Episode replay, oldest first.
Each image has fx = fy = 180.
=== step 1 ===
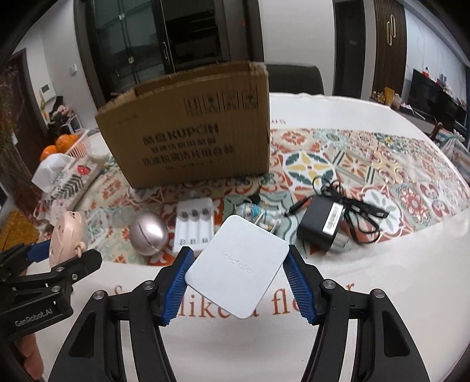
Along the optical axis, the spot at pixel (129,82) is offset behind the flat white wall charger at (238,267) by 106.7 cm.
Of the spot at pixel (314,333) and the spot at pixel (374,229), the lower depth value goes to the spot at pixel (314,333).
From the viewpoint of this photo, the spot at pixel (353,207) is 17.9 cm away.
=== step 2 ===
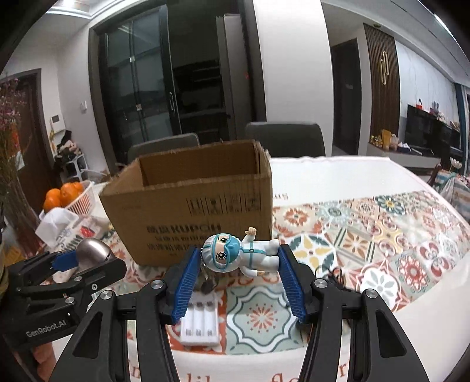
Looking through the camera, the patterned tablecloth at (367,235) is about 27.5 cm away.
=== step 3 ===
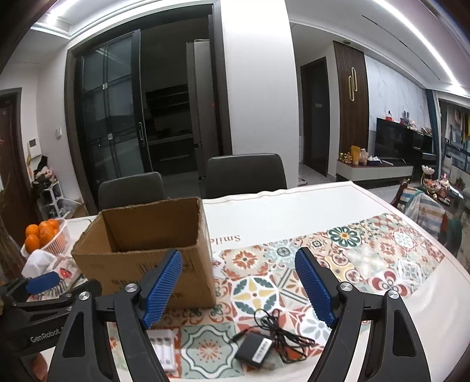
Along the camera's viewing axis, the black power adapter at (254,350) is 18.0 cm out.
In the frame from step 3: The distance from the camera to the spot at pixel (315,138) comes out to 301.6 cm.
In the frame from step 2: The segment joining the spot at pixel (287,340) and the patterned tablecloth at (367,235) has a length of 24.3 cm.
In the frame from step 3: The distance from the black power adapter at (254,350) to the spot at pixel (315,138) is 346.5 cm.
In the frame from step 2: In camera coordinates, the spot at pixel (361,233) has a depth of 28.2 cm.
